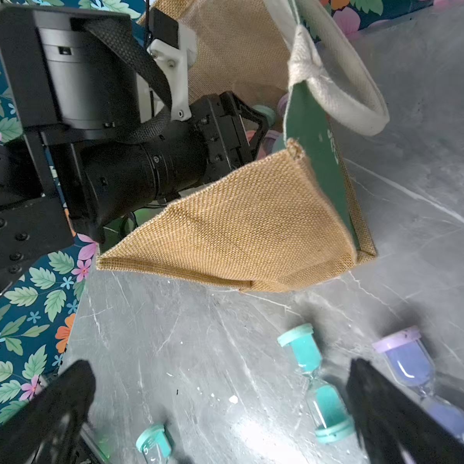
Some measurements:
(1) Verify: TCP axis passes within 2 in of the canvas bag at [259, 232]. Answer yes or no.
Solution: yes
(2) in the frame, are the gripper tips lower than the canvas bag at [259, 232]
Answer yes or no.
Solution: yes
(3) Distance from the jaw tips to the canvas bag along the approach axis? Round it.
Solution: 5 in
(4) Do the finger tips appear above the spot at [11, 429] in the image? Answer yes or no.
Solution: yes
